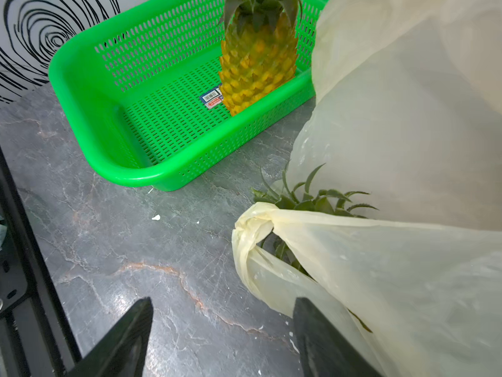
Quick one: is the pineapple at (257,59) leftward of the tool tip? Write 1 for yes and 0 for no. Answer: 0
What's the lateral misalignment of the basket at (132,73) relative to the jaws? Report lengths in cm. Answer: Something like 15.5 centimeters left.
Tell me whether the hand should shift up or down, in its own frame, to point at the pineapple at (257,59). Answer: Shift up.
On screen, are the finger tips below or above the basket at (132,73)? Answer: The finger tips appear below the basket at (132,73) in the picture.
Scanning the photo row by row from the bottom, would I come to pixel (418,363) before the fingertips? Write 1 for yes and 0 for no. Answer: 1.
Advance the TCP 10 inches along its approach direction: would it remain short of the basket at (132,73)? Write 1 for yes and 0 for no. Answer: 1
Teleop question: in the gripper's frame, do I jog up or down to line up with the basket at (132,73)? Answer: You'd move up.
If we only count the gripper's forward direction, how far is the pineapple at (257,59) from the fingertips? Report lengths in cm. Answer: 19.4 centimeters.
